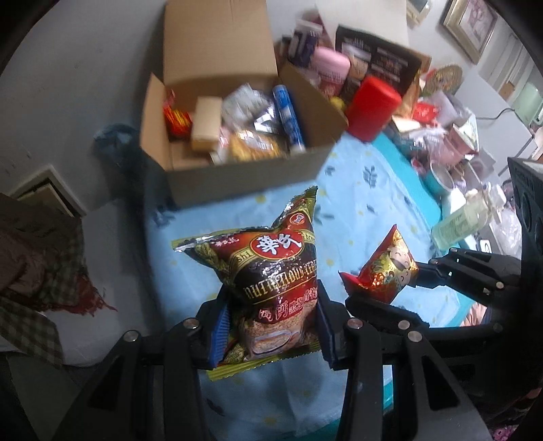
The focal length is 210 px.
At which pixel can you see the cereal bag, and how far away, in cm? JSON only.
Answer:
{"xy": [272, 271], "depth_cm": 8.0}

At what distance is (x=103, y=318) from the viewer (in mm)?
389

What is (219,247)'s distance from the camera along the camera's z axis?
0.272 ft

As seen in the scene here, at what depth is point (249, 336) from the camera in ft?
0.257

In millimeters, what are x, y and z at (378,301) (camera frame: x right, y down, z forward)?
(70, 47, 117)

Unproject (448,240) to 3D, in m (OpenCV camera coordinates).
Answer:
(0.364, 0.023, 0.311)

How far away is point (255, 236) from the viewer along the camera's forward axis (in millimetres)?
88

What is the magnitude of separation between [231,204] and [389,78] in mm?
497

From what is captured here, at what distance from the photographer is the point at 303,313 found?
0.283 ft

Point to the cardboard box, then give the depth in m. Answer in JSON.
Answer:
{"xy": [238, 176], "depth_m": 0.252}

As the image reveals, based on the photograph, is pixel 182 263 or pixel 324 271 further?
pixel 324 271

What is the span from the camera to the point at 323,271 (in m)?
0.268

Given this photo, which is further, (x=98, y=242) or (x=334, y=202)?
(x=98, y=242)

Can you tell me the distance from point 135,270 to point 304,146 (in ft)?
1.723

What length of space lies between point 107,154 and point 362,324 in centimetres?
67.6

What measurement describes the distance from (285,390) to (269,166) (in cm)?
27.2

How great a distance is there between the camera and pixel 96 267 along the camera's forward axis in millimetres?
446

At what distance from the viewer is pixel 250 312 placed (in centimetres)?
7.9

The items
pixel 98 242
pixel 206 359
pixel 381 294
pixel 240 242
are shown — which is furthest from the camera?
pixel 98 242
